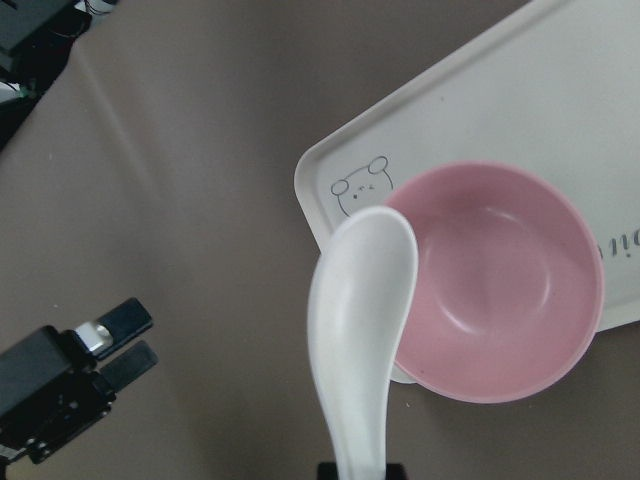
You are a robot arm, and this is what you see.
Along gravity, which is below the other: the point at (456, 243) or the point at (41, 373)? The point at (456, 243)
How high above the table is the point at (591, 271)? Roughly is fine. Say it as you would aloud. Ten centimetres
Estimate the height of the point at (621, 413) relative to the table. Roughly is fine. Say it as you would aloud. Zero centimetres
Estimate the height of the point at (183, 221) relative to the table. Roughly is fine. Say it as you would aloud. Zero centimetres
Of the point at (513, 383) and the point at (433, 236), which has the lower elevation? The point at (433, 236)
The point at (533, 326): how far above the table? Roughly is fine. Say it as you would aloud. Seven centimetres
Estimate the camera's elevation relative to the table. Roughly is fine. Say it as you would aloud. Thirty-six centimetres
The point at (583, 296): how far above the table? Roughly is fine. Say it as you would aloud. Ten centimetres
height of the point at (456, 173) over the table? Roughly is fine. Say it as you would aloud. Ten centimetres
